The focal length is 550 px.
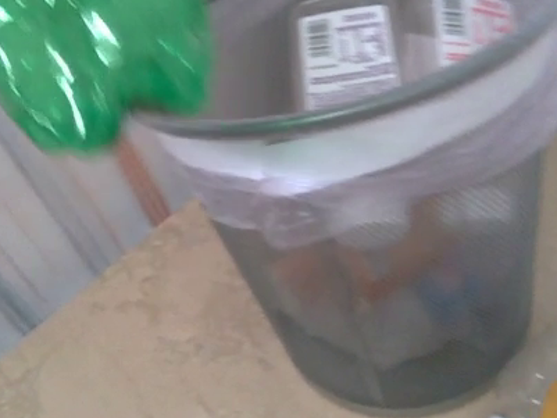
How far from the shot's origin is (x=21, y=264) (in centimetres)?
66.6

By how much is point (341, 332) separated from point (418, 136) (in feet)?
0.516

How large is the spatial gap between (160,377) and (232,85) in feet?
0.920

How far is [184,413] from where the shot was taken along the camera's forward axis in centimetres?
47.6

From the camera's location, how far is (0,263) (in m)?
0.648

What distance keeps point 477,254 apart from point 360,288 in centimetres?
6.8

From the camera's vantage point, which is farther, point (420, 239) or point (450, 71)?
point (420, 239)

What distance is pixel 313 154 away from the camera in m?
0.239

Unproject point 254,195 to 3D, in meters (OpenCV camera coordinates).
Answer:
(-0.011, -0.007, 0.258)

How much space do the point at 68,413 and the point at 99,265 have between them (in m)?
0.259

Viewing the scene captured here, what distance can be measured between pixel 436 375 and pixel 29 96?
328 mm

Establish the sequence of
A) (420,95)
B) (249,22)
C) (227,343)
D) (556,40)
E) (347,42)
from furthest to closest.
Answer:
(227,343)
(249,22)
(347,42)
(556,40)
(420,95)

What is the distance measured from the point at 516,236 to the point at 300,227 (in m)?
0.156

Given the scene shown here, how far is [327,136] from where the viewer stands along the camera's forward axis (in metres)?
0.234

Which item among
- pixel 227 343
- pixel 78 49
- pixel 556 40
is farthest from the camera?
pixel 227 343

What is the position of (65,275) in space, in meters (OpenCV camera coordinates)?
(-0.280, 0.088, 0.711)

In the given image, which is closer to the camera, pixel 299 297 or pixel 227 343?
pixel 299 297

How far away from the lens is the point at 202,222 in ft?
2.240

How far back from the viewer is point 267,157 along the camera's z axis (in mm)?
245

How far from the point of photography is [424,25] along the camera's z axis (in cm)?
33.1

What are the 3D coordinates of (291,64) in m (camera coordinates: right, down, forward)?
(0.008, -0.091, 0.344)

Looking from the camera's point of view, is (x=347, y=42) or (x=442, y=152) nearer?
(x=442, y=152)

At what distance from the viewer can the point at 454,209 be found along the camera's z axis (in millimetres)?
276
